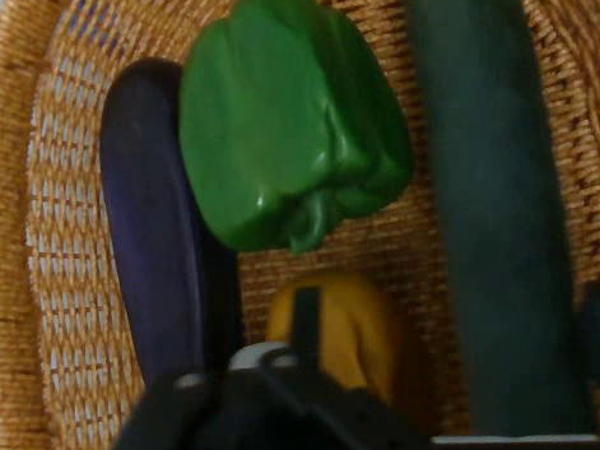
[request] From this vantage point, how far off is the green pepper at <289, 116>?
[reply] About 0.235 m.
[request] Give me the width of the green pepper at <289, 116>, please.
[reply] About 0.074 m.
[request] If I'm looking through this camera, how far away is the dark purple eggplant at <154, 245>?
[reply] About 0.274 m.
